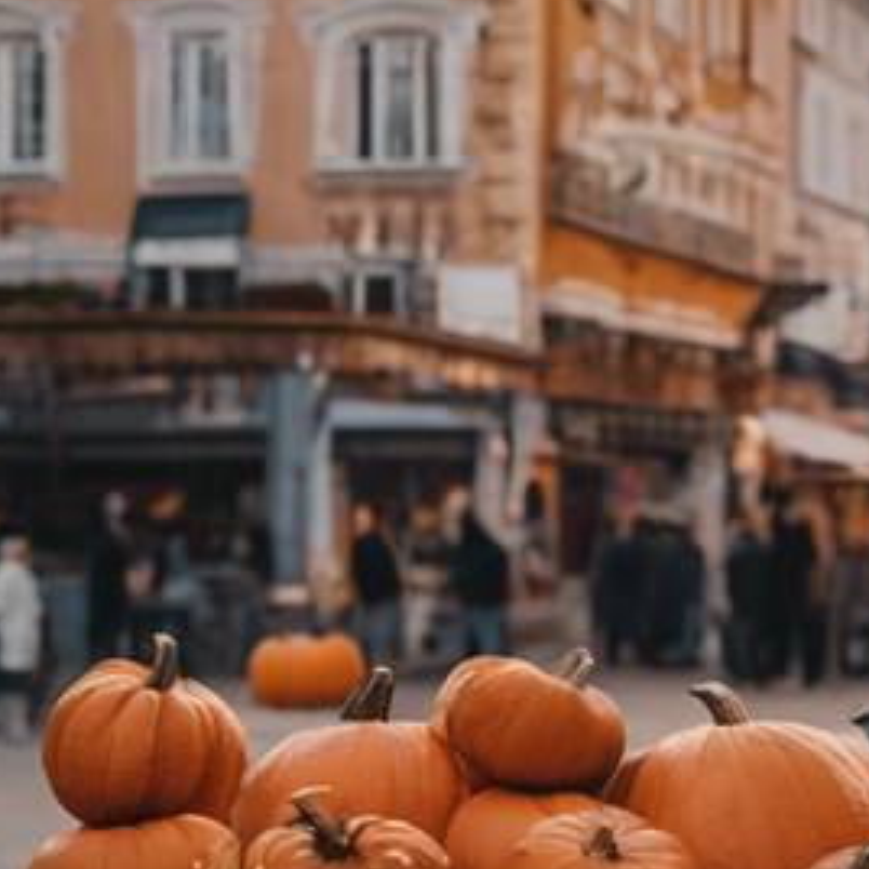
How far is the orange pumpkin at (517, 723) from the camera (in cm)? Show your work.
Edges: (434, 723), (625, 723)
Real span ≈ 34.5 cm
Span in the image = 625 − 434 = 191 px
Focal length ≈ 4230 px
Depth = focal length × real span ÷ span in the image = 4230 × 34.5 ÷ 191 = 764.1 cm
